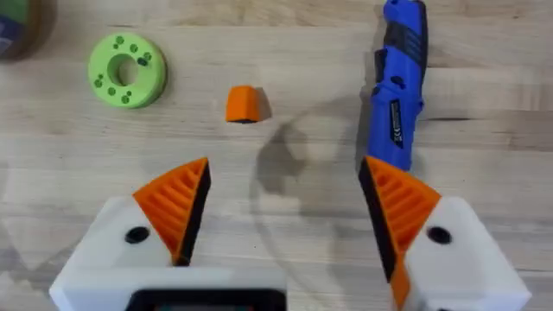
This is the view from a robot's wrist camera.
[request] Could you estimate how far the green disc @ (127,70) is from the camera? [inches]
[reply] 15.1
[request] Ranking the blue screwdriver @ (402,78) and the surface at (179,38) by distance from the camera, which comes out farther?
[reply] surface at (179,38)
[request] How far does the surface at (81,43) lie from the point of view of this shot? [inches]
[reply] 15.4
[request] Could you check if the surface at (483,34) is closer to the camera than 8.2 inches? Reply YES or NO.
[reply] NO
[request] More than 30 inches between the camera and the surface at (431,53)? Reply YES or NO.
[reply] NO
